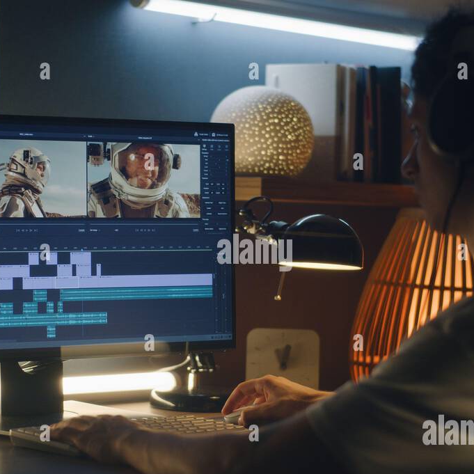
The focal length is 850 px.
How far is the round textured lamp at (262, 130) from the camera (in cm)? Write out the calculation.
Edges: (211, 121), (312, 122)
Real size ≈ 19.8 cm
Size in pixels = sqrt((312 - 211)^2 + (122 - 121)^2) = 101 px
Distance from the camera = focal length * real size / size in pixels = 850 * 19.8 / 101 = 166.6 cm
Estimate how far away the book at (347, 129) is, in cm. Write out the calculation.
Edges: (347, 65), (347, 179)
Real size ≈ 24.3 cm
Size in pixels = 179 - 65 = 114 px
Distance from the camera = focal length * real size / size in pixels = 850 * 24.3 / 114 = 181.2 cm
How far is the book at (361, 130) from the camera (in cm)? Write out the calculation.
Edges: (361, 66), (358, 181)
Real size ≈ 24.7 cm
Size in pixels = sqrt((361 - 358)^2 + (181 - 66)^2) = 115 px
Distance from the camera = focal length * real size / size in pixels = 850 * 24.7 / 115 = 182.6 cm
